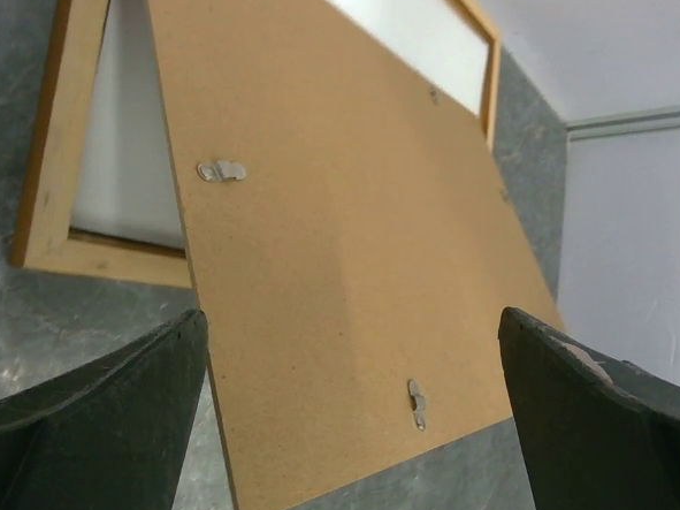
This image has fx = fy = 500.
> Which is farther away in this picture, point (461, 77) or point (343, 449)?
point (461, 77)
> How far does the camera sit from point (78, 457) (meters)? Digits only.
0.080
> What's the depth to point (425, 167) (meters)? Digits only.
0.369
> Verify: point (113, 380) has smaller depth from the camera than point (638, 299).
Yes.
